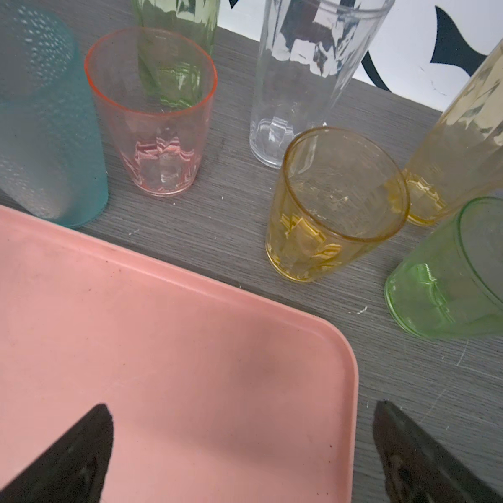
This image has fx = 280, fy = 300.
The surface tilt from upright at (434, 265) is 7 deg.
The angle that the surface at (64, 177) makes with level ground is 82 deg.
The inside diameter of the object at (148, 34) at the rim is 7.7 cm.
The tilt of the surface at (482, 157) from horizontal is 87 deg.
